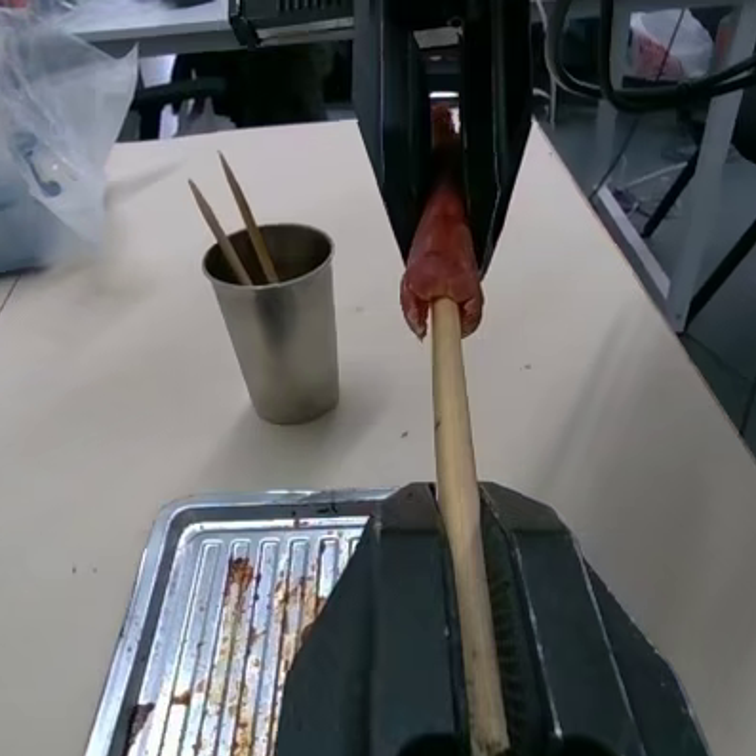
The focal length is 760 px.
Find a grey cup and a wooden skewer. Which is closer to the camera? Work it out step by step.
Grey cup: at (277, 324), depth ≈ 33.9 cm
Wooden skewer: at (457, 496), depth ≈ 8.8 cm
Compare the depths: 8.8 < 33.9
Closer to the camera: wooden skewer
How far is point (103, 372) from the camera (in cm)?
43.9
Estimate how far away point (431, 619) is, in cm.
6.6
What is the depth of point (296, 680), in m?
0.064
